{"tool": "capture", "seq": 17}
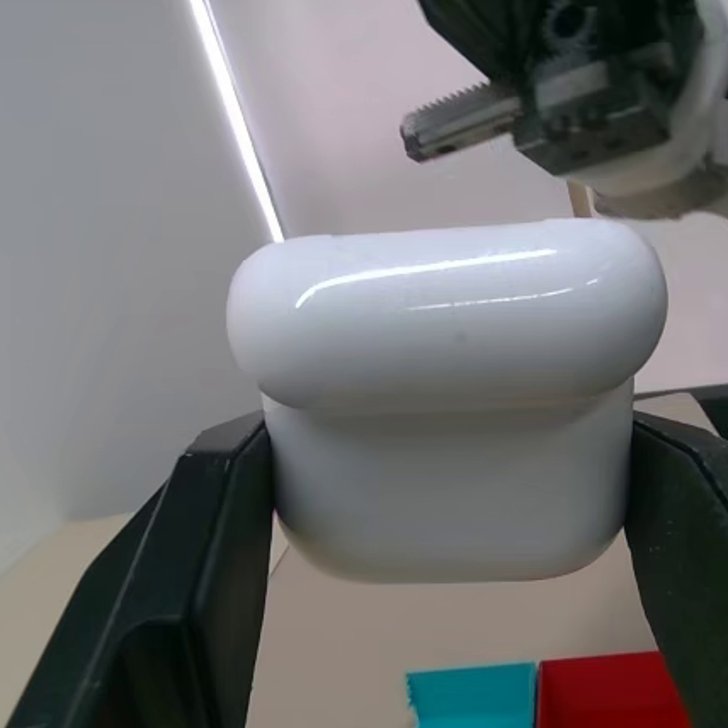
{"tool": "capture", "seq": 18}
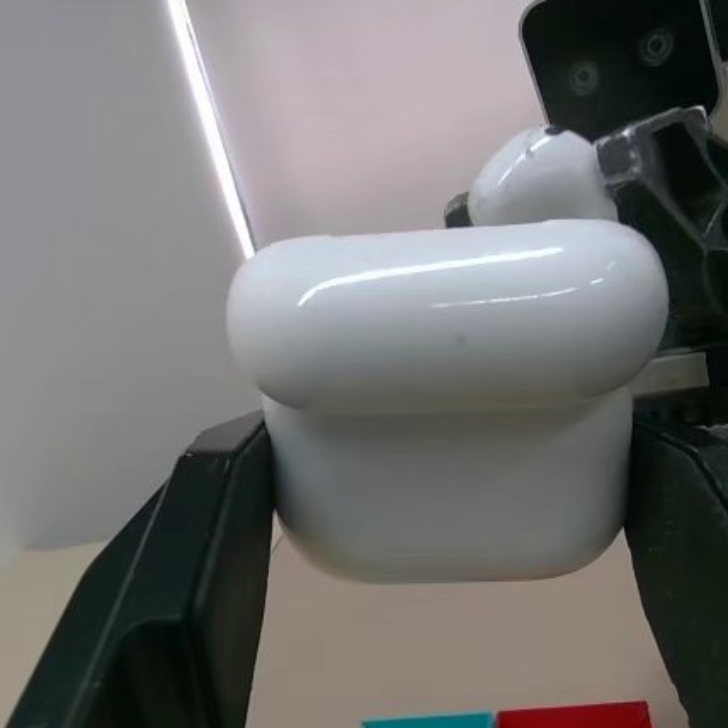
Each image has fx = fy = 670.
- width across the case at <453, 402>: 1.9 inches.
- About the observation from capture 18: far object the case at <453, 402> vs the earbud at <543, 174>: The earbud.
